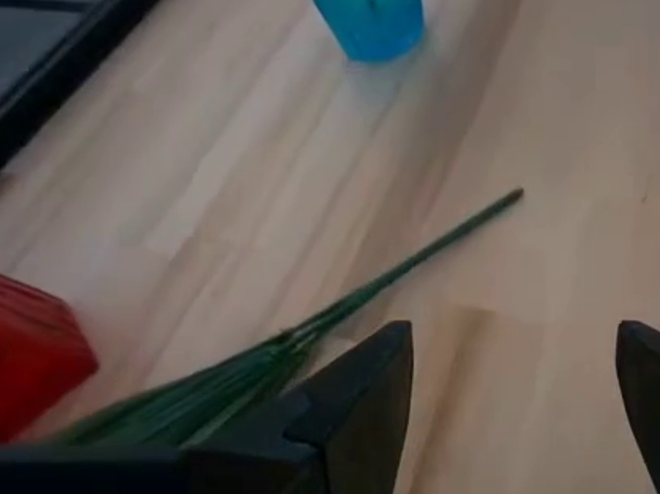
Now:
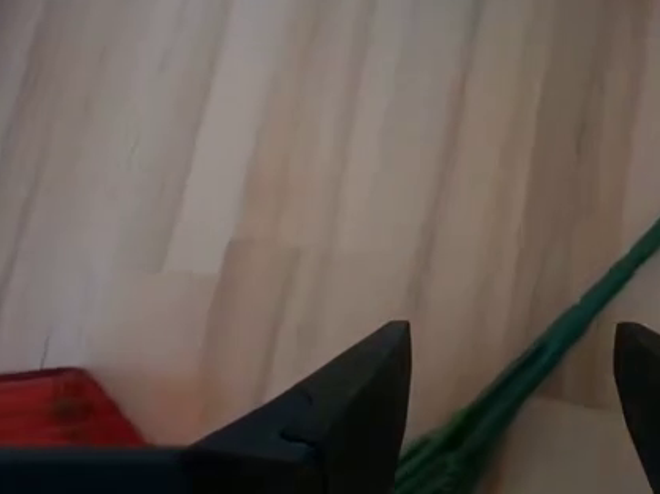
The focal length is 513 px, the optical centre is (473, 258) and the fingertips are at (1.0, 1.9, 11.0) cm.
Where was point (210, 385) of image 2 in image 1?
[145, 321]
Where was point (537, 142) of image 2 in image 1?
[381, 204]
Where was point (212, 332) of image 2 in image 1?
[158, 289]
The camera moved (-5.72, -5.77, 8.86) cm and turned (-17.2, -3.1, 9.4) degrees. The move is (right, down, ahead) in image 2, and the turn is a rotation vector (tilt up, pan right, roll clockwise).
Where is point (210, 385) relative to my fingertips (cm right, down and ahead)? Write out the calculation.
In image 1: (145, 321)
Lens distortion: small
Corrected for the turn = (145, 321) rotated by (17.2, 3.1, -9.4) degrees = (186, 216)
Parallax in y = 216 - 385 = -169 px
Pixels from centre = 216 - 258 = -42 px
Depth = (focal length · move down - pixels from centre · move ahead) / parallax = (513 · (-5.77) - (-42) · 8.86) / (-169) = (-2960.01 - (-372.12)) / (-169) = -2587.89 / (-169) = 15.3 cm
Right of the camera = (x - centre x) · depth / focal length = (210 - 473) · 15.3 / 513 = -7.8 cm
Down from the camera = (y - centre y) · depth / focal length = (385 - 258) · 15.3 / 513 = 3.8 cm
Offset = (right, down, depth) - fingertips = (-7.8, 3.8, 15.3) - (1.0, 1.9, 11.0) = (-8.8, 1.9, 4.3) cm
Between the fingers? no
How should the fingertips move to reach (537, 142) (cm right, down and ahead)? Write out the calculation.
In image 1: (381, 204)
Lens distortion: small
Corrected for the turn = (381, 204) rotated by (17.2, 3.1, -9.4) degrees = (382, 55)
Parallax in x = 382 - 537 = -155 px
Pixels from centre = 382 - 473 = -91 px
Depth = (focal length · move right - pixels from centre · move ahead) / parallax = (513 · (-5.72) - (-91) · 8.86) / (-155) = (-2934.36 - (-806.26)) / (-155) = -2128.1 / (-155) = 13.7 cm
Right of the camera = (x - centre x) · depth / focal length = (537 - 473) · 13.7 / 513 = 1.7 cm
Down from the camera = (y - centre y) · depth / focal length = (142 - 258) · 13.7 / 513 = -3.1 cm
Offset = (right, down, depth) - fingertips = (1.7, -3.1, 13.7) - (1.0, 1.9, 11.0) = (0.7, -5.0, 2.7) cm
Between the fingers? no
